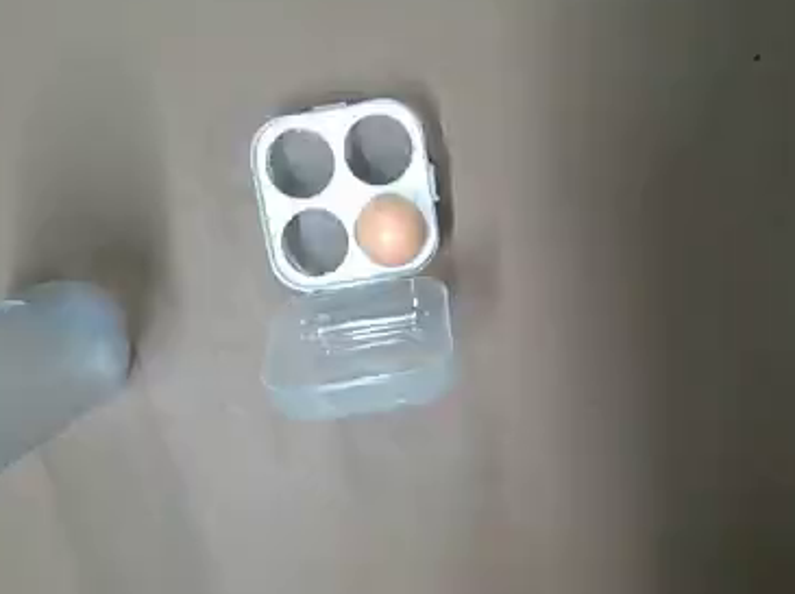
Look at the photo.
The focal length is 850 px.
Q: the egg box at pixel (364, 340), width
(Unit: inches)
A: To fit around the egg box at pixel (364, 340), the fingers should spread 4.0 inches.
